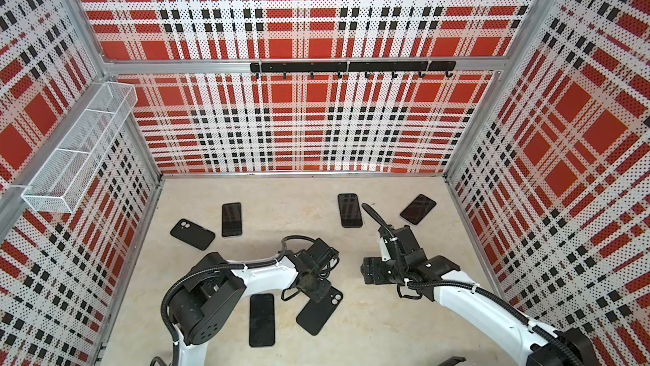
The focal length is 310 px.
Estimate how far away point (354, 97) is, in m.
1.028
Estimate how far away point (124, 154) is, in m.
1.060
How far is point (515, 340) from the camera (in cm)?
44.6
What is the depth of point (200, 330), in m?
0.478
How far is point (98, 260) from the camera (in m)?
0.911
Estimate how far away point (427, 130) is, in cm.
113.0
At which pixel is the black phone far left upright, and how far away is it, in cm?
(232, 219), 121.8 cm
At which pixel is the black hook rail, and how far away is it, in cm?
(256, 68), 89.5 cm
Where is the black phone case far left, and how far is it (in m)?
(188, 231), 1.067 m
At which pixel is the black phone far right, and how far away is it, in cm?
(420, 208), 115.7 cm
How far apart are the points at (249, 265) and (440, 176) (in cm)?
98.7
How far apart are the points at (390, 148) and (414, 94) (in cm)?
23.9
